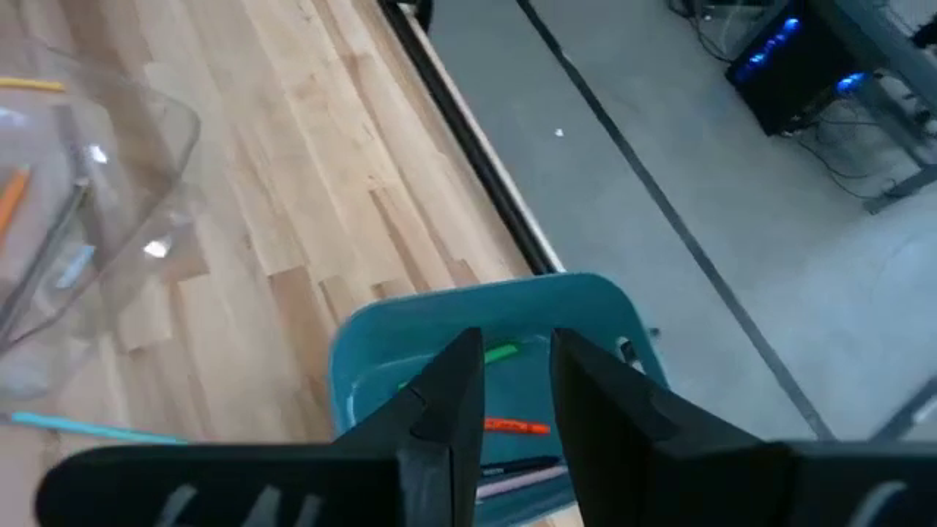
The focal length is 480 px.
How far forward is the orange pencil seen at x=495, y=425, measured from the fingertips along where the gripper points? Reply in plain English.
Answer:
The axial distance from the jaws to the orange pencil seen at x=495, y=425 is 287 mm.
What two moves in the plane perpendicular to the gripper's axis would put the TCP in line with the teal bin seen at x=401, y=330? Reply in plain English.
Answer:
The alignment correction needed for the teal bin seen at x=401, y=330 in the gripper's frame is 77 mm left and 143 mm down.
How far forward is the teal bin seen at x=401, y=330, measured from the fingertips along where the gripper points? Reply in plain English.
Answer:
The axial distance from the jaws to the teal bin is 273 mm.
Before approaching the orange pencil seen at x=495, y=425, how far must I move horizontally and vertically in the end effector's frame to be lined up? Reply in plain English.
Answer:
In the tool frame, pointing the fingers straight at the orange pencil seen at x=495, y=425 calls for a shift of 6 mm right and 256 mm down.
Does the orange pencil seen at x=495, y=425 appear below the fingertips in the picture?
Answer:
Yes.
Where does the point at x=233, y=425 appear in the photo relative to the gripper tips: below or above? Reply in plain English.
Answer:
In the photo, the point at x=233, y=425 is below the gripper tips.
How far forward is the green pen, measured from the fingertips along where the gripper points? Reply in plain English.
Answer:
The axial distance from the jaws to the green pen is 344 mm.
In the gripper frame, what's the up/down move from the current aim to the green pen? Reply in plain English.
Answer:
In the tool frame, the up-or-down offset from the tool line to the green pen is 205 mm down.
